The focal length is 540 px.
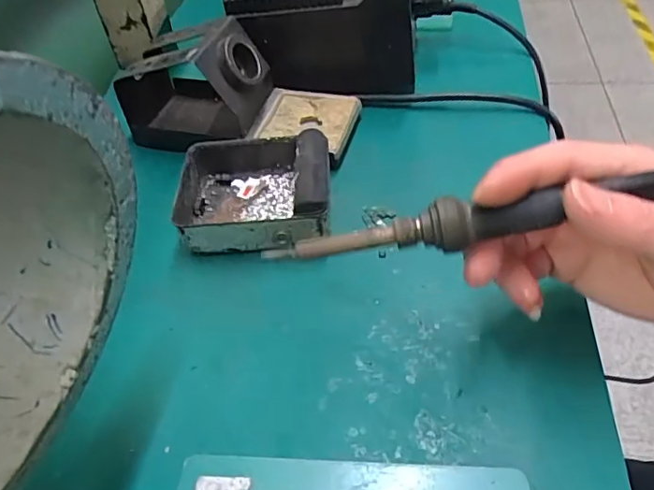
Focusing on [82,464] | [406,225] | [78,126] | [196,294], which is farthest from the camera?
[196,294]

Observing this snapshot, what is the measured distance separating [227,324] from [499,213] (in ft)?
0.514

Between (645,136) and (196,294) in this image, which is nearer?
(196,294)

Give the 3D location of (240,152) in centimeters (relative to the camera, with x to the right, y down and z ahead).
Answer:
(-5.8, -6.2, 36.3)

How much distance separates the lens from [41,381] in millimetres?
222

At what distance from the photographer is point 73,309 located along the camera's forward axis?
226 millimetres

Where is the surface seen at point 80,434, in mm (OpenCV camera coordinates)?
(-115, 89, 253)

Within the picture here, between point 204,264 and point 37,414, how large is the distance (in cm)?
12.9

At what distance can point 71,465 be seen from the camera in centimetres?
24.4

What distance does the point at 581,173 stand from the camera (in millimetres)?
213

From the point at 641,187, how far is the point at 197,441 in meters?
0.215

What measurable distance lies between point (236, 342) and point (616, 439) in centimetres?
18.5

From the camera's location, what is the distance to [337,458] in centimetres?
23.8

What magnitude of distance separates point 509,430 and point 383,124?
25.2 centimetres

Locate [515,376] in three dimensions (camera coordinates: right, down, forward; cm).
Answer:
(9.0, 6.3, 26.1)

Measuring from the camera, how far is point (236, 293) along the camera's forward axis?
0.306 m

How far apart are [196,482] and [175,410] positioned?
4.1 centimetres

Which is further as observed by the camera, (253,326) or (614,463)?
(253,326)

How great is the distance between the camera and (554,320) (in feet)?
0.917

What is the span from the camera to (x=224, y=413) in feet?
0.839

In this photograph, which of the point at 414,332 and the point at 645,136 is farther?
the point at 645,136

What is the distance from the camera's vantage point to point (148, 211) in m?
0.364

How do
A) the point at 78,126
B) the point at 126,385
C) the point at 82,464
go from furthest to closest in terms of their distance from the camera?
the point at 126,385 → the point at 82,464 → the point at 78,126
